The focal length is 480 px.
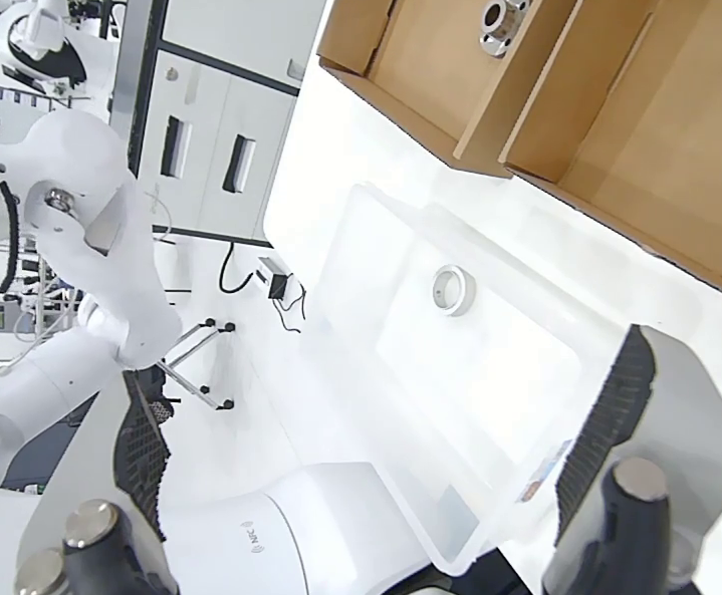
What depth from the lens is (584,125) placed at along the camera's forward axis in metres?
0.37

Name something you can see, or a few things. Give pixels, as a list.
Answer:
- clear tray (476, 377)
- sticker (540, 480)

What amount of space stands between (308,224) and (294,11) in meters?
0.47

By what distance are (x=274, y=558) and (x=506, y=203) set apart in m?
0.40

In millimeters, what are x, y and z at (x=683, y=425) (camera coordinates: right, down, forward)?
(53, 21, 73)

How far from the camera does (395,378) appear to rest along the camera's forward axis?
1.773 feet

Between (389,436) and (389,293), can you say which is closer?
(389,436)

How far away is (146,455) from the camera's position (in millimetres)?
99

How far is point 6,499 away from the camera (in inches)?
16.10

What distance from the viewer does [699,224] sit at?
298 mm

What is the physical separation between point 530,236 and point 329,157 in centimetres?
38.2

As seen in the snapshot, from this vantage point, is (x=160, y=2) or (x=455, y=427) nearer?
(x=455, y=427)

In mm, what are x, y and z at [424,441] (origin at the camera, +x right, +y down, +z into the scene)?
(59, 153, 488)

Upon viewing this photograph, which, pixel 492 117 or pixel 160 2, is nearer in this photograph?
pixel 492 117

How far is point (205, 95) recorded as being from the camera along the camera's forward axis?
946 mm

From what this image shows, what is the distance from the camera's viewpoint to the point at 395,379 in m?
0.54

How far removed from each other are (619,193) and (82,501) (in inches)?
14.55

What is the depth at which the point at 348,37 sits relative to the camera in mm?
610
